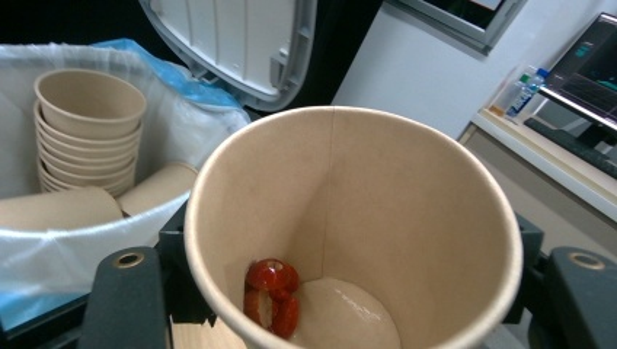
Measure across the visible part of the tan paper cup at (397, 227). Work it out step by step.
True span ~ 7.1 cm
Opposite edges: (185, 227), (517, 227)
Span in pixels = 517 - 185 = 332 px
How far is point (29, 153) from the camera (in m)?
0.277
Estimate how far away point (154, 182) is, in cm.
28.6
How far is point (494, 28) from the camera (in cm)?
117.3
